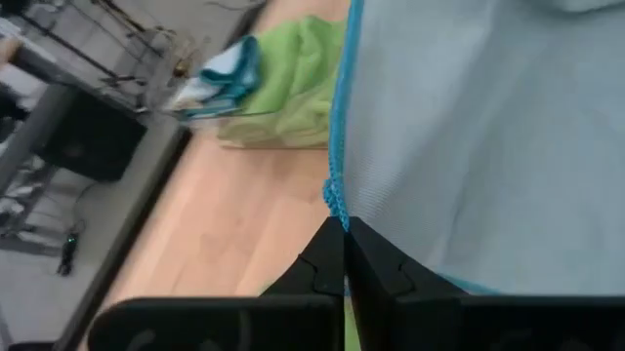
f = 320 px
So which is further, the spot at (223, 105) or the spot at (13, 113)?
A: the spot at (13, 113)
B: the spot at (223, 105)
A
Can you tell me whether the spot at (471, 275) or the spot at (102, 197) is closer to the camera?
A: the spot at (102, 197)
B: the spot at (471, 275)
B
Nearer to camera: the spot at (571, 34), or the spot at (152, 108)?
A: the spot at (152, 108)
B: the spot at (571, 34)
B
What's the distance between the spot at (102, 197) and the spot at (13, 113)?
A: 84cm
B: 48cm
A
what depth is the spot at (128, 132) at
A: 153cm
B: 226cm
B
How far do you reckon the spot at (128, 132) is from the spot at (471, 275)?
A: 506cm
B: 253cm
B
